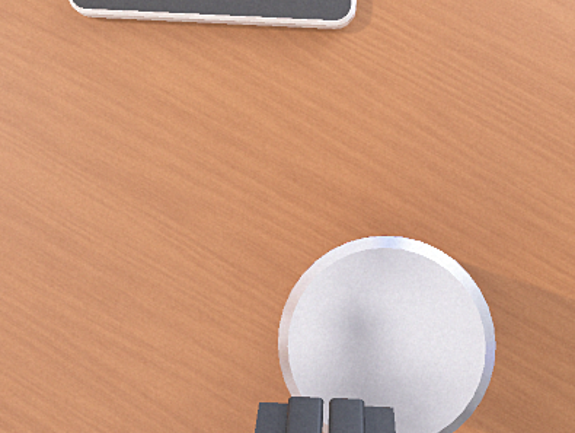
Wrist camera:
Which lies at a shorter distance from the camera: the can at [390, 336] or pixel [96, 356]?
The can at [390, 336].
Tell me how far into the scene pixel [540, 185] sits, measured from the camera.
31.0 cm.
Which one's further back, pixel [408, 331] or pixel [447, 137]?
Pixel [447, 137].
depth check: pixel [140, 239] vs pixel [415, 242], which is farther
Pixel [140, 239].
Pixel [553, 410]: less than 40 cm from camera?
Yes.
